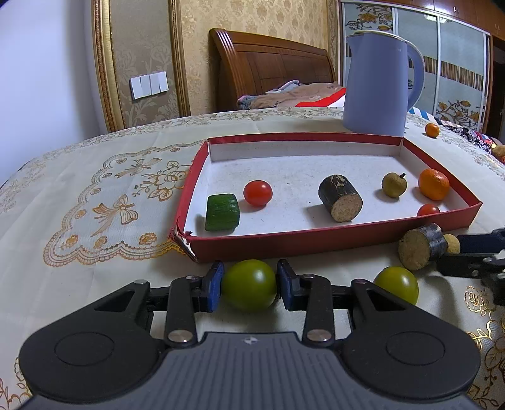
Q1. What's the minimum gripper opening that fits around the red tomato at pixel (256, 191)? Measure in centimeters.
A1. ~2.6 cm

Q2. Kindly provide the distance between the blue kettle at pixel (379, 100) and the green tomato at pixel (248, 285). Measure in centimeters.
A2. ~45.5 cm

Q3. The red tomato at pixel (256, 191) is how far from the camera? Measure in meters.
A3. ~0.225 m

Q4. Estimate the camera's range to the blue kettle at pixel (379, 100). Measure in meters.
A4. ~0.389 m

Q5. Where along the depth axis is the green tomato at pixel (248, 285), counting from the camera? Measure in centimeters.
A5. ~12.6 cm

